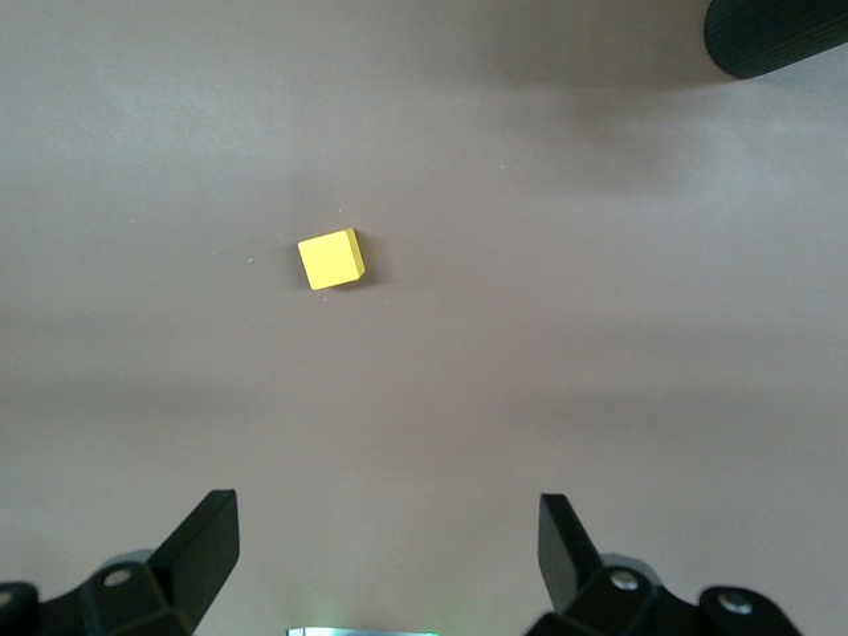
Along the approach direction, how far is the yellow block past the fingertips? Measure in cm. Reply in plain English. The along-axis distance from the fingertips to the yellow block works out to 35 cm.
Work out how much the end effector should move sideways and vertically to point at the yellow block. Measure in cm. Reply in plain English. Pointing the fingers straight at the yellow block calls for a shift of 8 cm left and 8 cm up.
